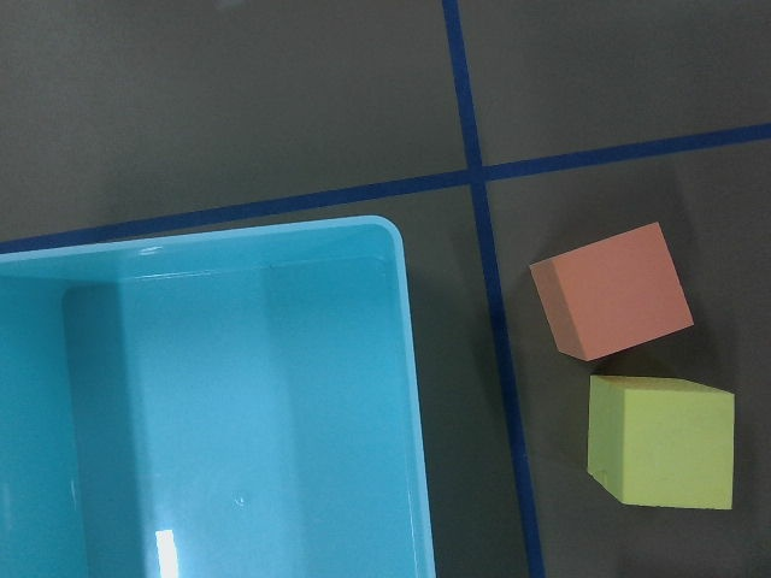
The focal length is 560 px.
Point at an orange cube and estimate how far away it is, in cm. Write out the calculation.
Location: (611, 290)
Opposite edges: (547, 317), (676, 273)
Size in the image = √((676 − 547)² + (317 − 273)²) = 136 px
Real size ≈ 7.8 cm
Distance = focal length × real size ÷ size in the image = 560 × 7.8 ÷ 136 = 32.1 cm
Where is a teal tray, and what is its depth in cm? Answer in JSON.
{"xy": [242, 399], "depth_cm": 37.4}
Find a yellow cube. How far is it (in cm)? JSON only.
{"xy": [663, 440], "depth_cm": 31.2}
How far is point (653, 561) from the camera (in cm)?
36.7
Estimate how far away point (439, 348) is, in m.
0.37
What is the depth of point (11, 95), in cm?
38.1
